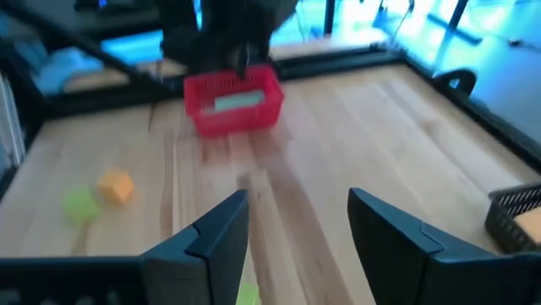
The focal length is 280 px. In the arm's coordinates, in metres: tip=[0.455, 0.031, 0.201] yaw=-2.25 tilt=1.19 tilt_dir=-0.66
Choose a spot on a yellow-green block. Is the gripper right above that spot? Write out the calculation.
Yellow-green block: at (79, 204)
Going straight down, the gripper lands: below the picture
Error right in the picture ~ -0.262 m
Error up in the picture ~ 0.135 m
Picture right, in the arm's axes = (cos(yaw), sin(yaw)) = (cos(-2.25), sin(-2.25)) = (-0.628, -0.778)
Picture up, in the arm's axes = (-sin(yaw), cos(yaw)) = (0.778, -0.628)
Move = error right * picture right + error up * picture up = -0.262 * (-0.628, -0.778) + 0.135 * (0.778, -0.628) = (0.270, 0.119) m
Goal = tip + move = (0.455, 0.031) + (0.270, 0.119) = (0.725, 0.150) m
Distance to move = sqrt(0.270**2 + 0.119**2) = 0.295 m
Lined up (within 0.02 m)? 0.295 >= 0.02, so no
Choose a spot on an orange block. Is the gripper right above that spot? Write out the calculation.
Orange block: at (115, 185)
Going straight down, the gripper lands: below the picture
Error right in the picture ~ -0.223 m
Error up in the picture ~ 0.159 m
Picture right, in the arm's axes = (cos(yaw), sin(yaw)) = (cos(-2.25), sin(-2.25)) = (-0.628, -0.778)
Picture up, in the arm's axes = (-sin(yaw), cos(yaw)) = (0.778, -0.628)
Move = error right * picture right + error up * picture up = -0.223 * (-0.628, -0.778) + 0.159 * (0.778, -0.628) = (0.264, 0.074) m
Goal = tip + move = (0.455, 0.031) + (0.264, 0.074) = (0.719, 0.105) m
Distance to move = sqrt(0.264**2 + 0.074**2) = 0.274 m
Lined up (within 0.02 m)? 0.274 >= 0.02, so no
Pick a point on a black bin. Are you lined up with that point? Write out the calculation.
Black bin: at (516, 200)
Going straight down, the gripper lands: below the picture
Error right in the picture ~ 0.255 m
Error up in the picture ~ 0.126 m
Picture right, in the arm's axes = (cos(yaw), sin(yaw)) = (cos(-2.25), sin(-2.25)) = (-0.628, -0.778)
Picture up, in the arm's axes = (-sin(yaw), cos(yaw)) = (0.778, -0.628)
Move = error right * picture right + error up * picture up = 0.255 * (-0.628, -0.778) + 0.126 * (0.778, -0.628) = (-0.062, -0.278) m
Goal = tip + move = (0.455, 0.031) + (-0.062, -0.278) = (0.393, -0.247) m
Distance to move = sqrt((-0.062)**2 + (-0.278)**2) = 0.285 m
Lined up (within 0.02 m)? 0.285 >= 0.02, so no
